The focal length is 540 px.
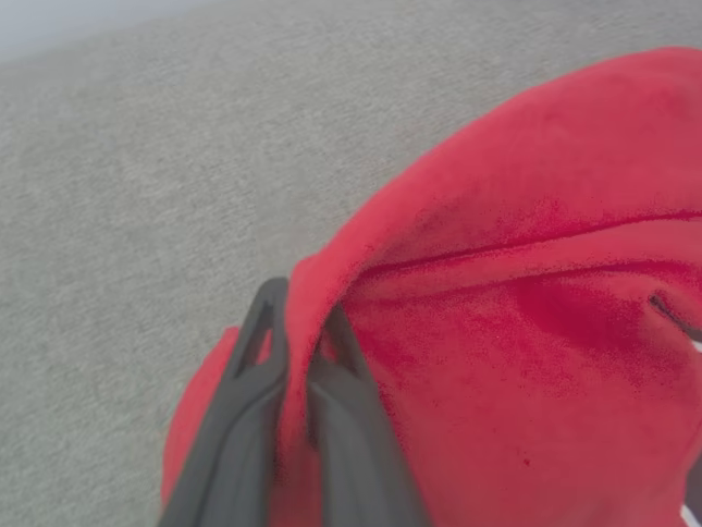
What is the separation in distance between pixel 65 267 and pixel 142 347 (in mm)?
57

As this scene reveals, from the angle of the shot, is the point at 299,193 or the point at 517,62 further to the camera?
the point at 517,62

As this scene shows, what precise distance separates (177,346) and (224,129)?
0.123 meters

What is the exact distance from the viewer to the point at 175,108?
0.288 metres

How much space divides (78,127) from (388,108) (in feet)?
0.556

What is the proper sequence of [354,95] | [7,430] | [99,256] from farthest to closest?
[354,95]
[99,256]
[7,430]

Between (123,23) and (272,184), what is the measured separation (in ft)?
1.126

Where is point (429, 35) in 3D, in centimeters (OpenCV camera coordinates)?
(4.7, -14.0, 32.4)

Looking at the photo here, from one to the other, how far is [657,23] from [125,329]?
35.6 cm

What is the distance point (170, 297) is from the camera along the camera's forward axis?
226 millimetres

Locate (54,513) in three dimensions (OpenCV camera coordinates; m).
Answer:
(-0.106, 0.089, 0.183)

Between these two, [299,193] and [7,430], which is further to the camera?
[299,193]

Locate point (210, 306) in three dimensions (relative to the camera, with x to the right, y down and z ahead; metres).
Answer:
(-0.060, 0.018, 0.224)

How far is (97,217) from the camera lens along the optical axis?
24.7 centimetres

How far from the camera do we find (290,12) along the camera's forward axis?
13.58 inches

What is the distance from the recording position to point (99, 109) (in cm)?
29.0

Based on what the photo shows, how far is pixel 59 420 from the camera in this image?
19.9 cm

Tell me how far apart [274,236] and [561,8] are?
0.811 feet

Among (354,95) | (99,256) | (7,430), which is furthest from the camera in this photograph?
(354,95)

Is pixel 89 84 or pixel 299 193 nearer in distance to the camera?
pixel 299 193

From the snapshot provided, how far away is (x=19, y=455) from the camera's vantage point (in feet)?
0.631

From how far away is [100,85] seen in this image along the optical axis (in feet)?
0.998

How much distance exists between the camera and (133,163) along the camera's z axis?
265 mm
